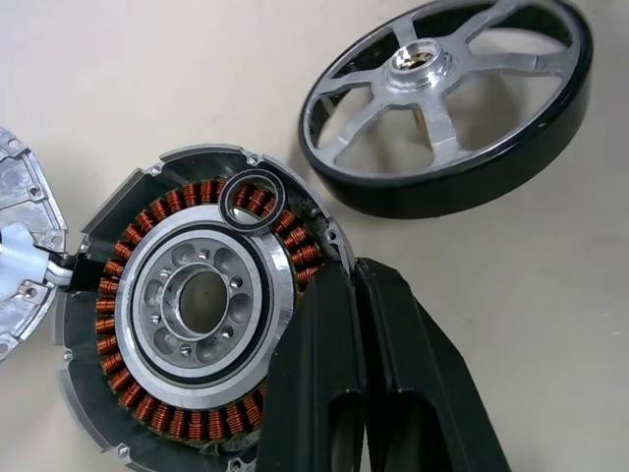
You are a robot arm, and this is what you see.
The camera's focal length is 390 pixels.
Q: i need the depth for the point at (40, 235)
In inches, please.
A: I'd estimate 4.7in.
Q: Of the point at (27, 143) and the point at (283, 305), which has the smaller depth?
A: The point at (283, 305) is nearer the lens.
Q: Under 5in from the camera, the point at (512, 176)? (Y/N)
A: Y
Q: Not the pixel distance, the real one: how far is the point at (40, 235) from the point at (27, 143) in inches?
A: The distance is about 3.3in.
Q: From this vantage point, how far off is the point at (217, 413) in inches?
A: Roughly 4.1in.
Q: need distance the point at (283, 305) to the point at (279, 241)
In inches, please.
A: It's about 0.7in.
